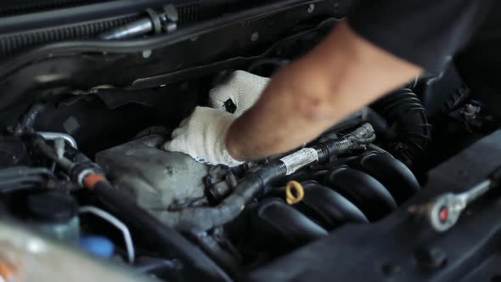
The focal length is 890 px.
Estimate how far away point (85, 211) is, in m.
1.53
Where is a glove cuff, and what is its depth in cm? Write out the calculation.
Location: (225, 150)
Opposite edges: (226, 125), (229, 166)
Apparent span = sqrt((229 - 226)^2 + (166 - 125)^2) = 41 px
True span: about 7.6 cm
Distance = focal length * true span / apparent span = 890 * 7.6 / 41 = 165.0 cm
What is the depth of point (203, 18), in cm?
180.1
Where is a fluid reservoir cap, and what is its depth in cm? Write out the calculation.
Location: (52, 207)
Opposite edges: (26, 204), (77, 209)
Apparent span = sqrt((77 - 26)^2 + (209 - 204)^2) = 51 px
True span: about 8.2 cm
Distance = focal length * true span / apparent span = 890 * 8.2 / 51 = 143.1 cm
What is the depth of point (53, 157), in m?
1.63
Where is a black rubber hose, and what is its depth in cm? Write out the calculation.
Location: (260, 183)
Opposite edges: (170, 224), (370, 127)
Apparent span = sqrt((370 - 170)^2 + (224 - 127)^2) = 222 px
True span: about 41.0 cm
Distance = focal length * true span / apparent span = 890 * 41.0 / 222 = 164.4 cm
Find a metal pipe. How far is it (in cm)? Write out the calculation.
Location: (59, 136)
Opposite edges: (36, 132), (75, 142)
Apparent span = sqrt((75 - 36)^2 + (142 - 132)^2) = 40 px
True span: about 7.7 cm
Distance = focal length * true span / apparent span = 890 * 7.7 / 40 = 171.3 cm
